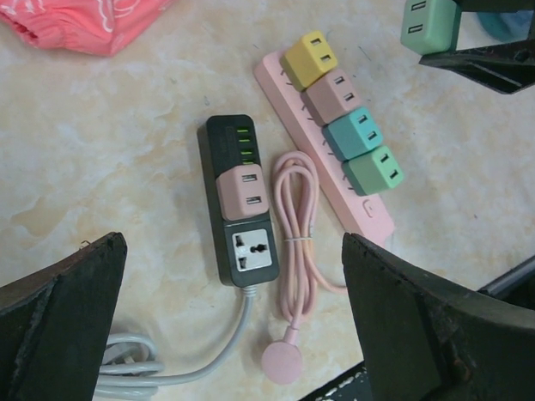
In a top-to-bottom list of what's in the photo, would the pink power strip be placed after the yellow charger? yes
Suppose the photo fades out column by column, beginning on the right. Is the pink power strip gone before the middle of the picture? yes
